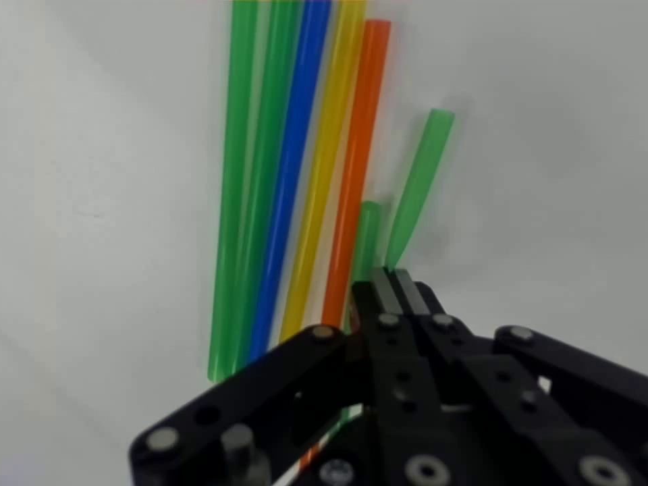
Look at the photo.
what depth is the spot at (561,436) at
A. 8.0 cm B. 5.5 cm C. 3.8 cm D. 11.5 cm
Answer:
A
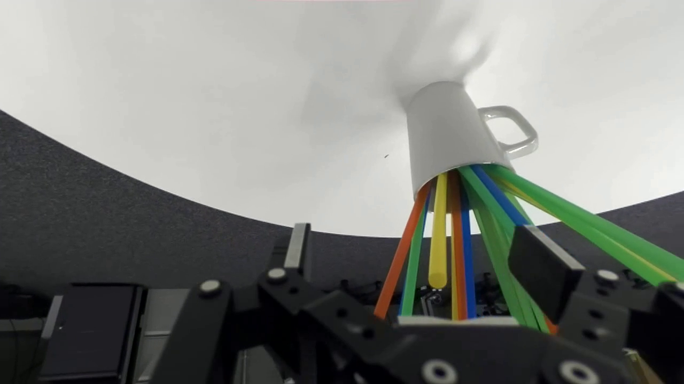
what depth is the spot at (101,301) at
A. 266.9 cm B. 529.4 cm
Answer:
A
